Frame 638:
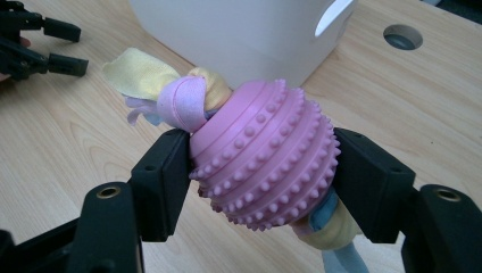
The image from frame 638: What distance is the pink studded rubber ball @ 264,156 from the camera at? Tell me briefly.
I'd estimate 75 millimetres.

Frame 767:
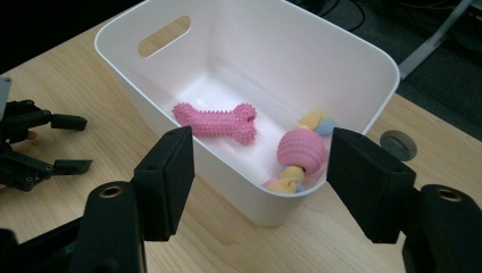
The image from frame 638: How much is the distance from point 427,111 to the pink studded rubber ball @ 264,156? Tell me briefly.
Looks like 289 millimetres.

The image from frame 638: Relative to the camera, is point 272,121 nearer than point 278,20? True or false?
True.

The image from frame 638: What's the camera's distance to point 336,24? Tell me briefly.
Estimated at 243 millimetres.

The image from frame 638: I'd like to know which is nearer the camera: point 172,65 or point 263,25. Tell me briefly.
Point 263,25 is nearer.

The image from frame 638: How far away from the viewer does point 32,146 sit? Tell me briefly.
That's 279 millimetres.

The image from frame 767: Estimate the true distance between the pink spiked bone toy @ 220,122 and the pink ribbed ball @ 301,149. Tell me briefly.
My estimate is 111 millimetres.

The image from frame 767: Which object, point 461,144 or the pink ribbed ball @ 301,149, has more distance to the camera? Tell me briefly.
That's point 461,144.

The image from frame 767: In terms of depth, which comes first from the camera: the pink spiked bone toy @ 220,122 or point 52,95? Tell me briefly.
The pink spiked bone toy @ 220,122 is nearer the lens.

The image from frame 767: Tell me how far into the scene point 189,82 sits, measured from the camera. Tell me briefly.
I'd say 385 millimetres.

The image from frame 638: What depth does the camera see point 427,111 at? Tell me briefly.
It's roughly 276 millimetres from the lens.

